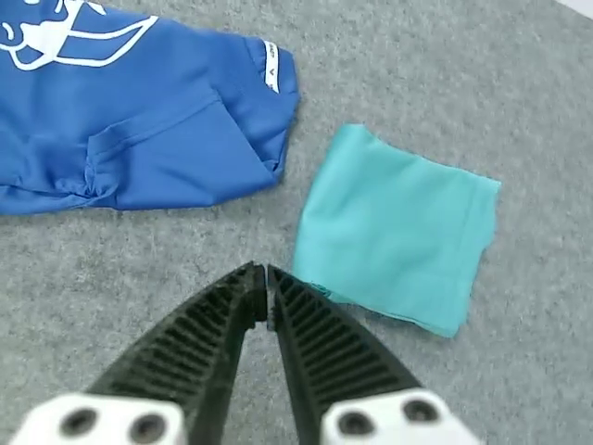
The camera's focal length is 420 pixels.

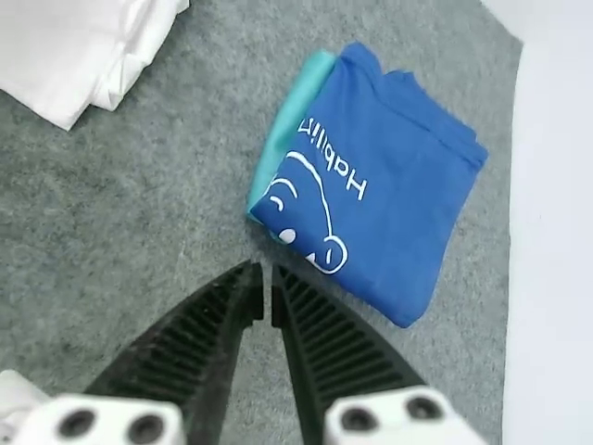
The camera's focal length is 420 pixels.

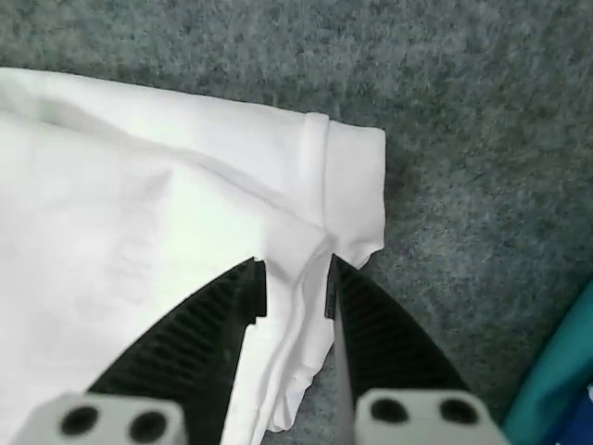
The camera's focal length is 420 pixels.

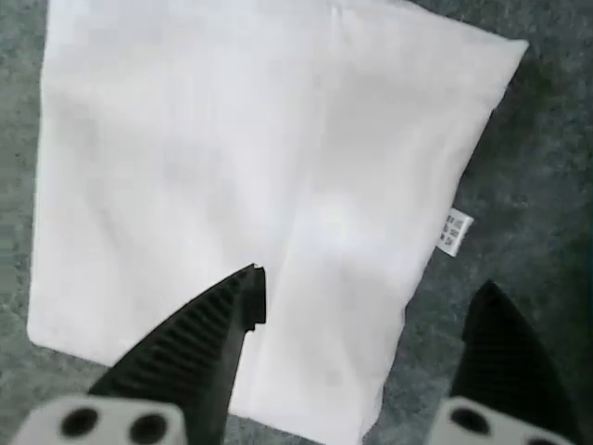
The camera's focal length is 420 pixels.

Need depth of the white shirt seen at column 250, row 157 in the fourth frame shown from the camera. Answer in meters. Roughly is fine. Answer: roughly 0.17 metres
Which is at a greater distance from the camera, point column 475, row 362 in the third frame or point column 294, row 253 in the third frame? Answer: point column 475, row 362 in the third frame
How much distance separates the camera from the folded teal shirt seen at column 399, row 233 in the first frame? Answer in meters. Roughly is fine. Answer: roughly 0.36 metres
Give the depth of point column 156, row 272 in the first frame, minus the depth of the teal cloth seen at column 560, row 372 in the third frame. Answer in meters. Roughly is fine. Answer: 0.14 metres
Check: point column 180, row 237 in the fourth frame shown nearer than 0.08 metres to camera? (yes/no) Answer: no
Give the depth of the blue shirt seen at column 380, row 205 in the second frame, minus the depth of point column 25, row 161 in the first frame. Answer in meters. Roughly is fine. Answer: 0.05 metres
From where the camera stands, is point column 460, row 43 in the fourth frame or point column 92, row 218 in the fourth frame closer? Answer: point column 460, row 43 in the fourth frame
